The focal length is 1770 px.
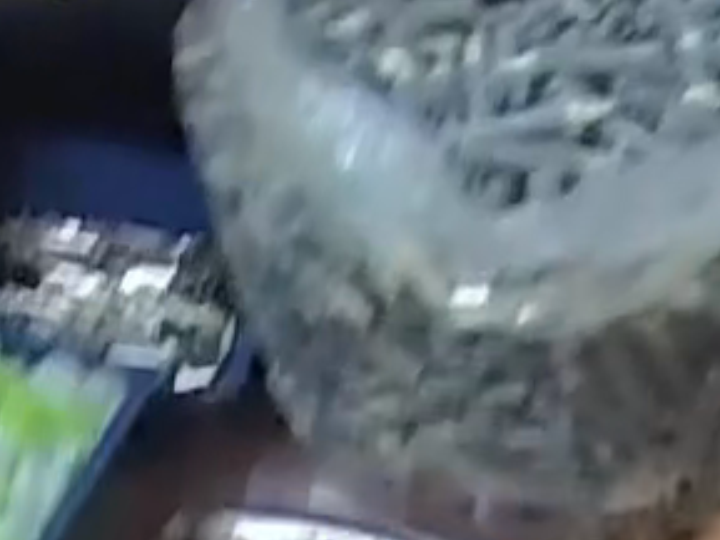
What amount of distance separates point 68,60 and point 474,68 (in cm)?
17.7

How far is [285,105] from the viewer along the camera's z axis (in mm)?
496

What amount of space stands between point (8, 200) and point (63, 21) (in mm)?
72

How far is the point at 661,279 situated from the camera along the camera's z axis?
1.545ft

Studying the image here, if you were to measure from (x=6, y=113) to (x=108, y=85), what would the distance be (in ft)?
0.13

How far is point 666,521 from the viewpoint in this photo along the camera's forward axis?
1.764 feet

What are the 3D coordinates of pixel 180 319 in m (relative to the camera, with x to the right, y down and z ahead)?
(-0.063, 0.017, 0.619)

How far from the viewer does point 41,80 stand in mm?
646

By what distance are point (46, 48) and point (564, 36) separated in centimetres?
20.3

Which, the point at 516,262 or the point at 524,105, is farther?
the point at 524,105

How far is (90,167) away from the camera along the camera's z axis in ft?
2.18

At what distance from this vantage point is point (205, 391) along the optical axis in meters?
0.60

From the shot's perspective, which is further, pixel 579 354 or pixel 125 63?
pixel 125 63

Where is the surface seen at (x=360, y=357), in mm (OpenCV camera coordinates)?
(0, 26, 527)

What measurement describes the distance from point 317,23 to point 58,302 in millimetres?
150

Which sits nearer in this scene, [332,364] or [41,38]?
[332,364]

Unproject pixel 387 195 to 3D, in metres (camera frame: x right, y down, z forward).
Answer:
(0.007, -0.020, 0.465)

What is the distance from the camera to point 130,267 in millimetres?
641

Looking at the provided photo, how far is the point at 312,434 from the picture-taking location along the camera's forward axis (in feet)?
1.86

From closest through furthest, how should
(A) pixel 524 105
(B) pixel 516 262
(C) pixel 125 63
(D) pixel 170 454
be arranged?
(B) pixel 516 262, (A) pixel 524 105, (D) pixel 170 454, (C) pixel 125 63

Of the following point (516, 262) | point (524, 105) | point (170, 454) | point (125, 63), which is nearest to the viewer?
point (516, 262)

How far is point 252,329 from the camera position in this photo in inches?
22.81

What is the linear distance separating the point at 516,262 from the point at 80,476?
0.14m
